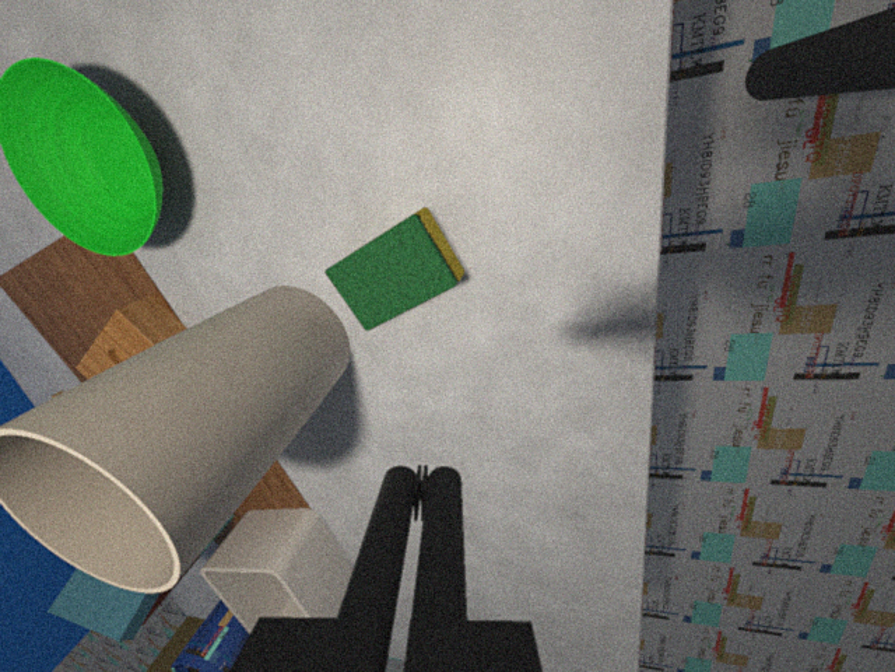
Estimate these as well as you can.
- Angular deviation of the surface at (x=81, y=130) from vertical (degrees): 48
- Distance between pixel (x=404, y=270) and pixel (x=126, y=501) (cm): 28.2
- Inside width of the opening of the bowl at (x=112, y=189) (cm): 15.3
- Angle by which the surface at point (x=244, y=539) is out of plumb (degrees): 0
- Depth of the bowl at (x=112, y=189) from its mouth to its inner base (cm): 4.6
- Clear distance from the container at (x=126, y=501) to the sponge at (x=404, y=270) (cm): 4.0
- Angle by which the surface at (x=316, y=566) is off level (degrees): 90
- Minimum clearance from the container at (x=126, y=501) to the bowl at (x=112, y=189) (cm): 8.8
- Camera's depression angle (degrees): 59
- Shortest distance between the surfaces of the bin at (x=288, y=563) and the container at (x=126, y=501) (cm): 21.7
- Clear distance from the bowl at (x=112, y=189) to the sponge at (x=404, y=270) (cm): 15.2
